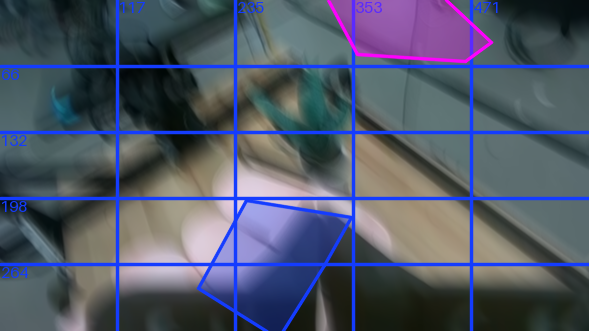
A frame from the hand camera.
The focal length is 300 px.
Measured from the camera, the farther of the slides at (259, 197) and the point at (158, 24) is the point at (158, 24).
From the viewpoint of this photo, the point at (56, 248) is 673 millimetres away.
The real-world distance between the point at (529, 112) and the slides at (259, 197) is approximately 1835 millimetres.
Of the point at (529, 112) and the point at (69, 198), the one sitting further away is the point at (529, 112).
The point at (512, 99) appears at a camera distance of 1686 millimetres.
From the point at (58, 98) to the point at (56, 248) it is 536 millimetres.
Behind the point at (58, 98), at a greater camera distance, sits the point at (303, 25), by 1743 millimetres.
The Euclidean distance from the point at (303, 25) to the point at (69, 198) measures 2455 millimetres.
